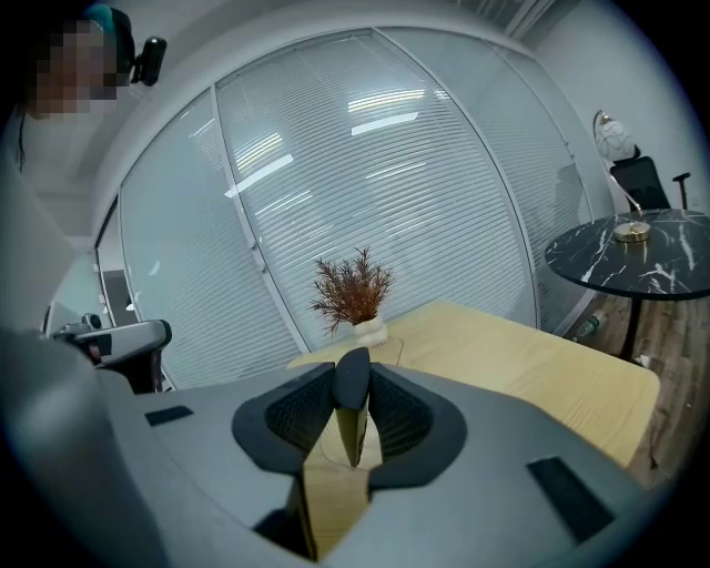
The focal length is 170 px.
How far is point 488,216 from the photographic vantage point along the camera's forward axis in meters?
0.567

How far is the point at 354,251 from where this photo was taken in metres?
0.590

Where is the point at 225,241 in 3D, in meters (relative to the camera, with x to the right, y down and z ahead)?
(-0.536, -0.170, 0.576)

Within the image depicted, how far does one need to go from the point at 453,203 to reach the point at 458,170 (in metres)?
0.157

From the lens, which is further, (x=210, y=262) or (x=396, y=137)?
(x=210, y=262)

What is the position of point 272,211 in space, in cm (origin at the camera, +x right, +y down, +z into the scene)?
(-31.9, -27.2, 57.0)

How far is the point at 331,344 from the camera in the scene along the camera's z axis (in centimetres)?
62.2

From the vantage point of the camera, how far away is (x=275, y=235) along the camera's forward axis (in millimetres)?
581

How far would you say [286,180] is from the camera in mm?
557

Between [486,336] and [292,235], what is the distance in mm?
650

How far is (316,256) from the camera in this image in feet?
1.941

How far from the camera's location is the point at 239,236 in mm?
576

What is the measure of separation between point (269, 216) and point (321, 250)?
9.73 inches

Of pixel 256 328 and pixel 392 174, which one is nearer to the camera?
pixel 392 174

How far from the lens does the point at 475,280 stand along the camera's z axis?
60.0cm

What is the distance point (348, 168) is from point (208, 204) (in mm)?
633

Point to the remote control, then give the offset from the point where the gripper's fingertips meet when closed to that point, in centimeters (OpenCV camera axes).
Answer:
(354, 383), offset (0.6, 1.1, -1.0)
